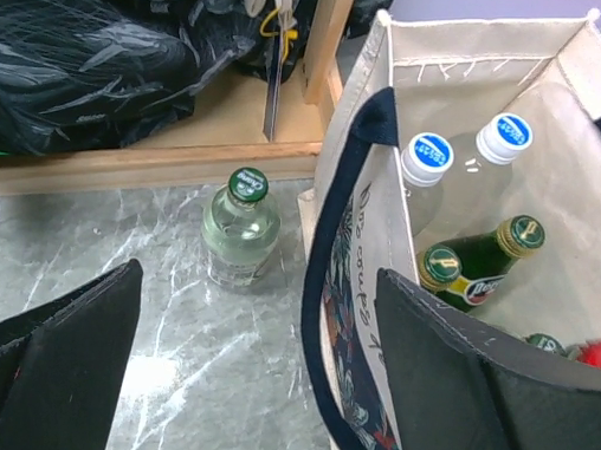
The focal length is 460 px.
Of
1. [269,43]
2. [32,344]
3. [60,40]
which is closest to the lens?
[32,344]

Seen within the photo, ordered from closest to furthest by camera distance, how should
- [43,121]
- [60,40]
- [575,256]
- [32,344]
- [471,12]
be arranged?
[32,344], [60,40], [43,121], [575,256], [471,12]

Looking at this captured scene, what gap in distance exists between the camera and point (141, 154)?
1.427 ft

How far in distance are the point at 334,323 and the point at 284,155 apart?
0.594ft

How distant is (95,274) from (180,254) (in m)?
0.083

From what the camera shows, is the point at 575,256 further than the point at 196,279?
No

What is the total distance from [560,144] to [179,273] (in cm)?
34.0

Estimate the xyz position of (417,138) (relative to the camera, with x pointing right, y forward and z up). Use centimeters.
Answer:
(7.6, 30.6, 5.6)

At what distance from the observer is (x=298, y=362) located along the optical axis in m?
0.439

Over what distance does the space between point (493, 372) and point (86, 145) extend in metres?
0.443

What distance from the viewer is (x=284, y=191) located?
0.507 meters

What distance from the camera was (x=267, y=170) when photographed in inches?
19.14

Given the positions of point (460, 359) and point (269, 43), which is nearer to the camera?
point (460, 359)

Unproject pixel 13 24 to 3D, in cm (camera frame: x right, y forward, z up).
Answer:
(-14.9, 23.0, 10.5)

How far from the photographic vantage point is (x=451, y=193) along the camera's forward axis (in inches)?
14.46

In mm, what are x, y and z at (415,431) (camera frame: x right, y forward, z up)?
(26, 108, -48)

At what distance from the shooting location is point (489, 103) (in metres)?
0.343

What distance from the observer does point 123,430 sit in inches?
15.27

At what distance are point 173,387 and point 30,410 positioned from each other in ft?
1.157

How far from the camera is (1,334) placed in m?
0.085

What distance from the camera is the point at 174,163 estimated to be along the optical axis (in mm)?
443

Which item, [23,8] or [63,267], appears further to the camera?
[63,267]

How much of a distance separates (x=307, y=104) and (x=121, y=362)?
46.5 cm
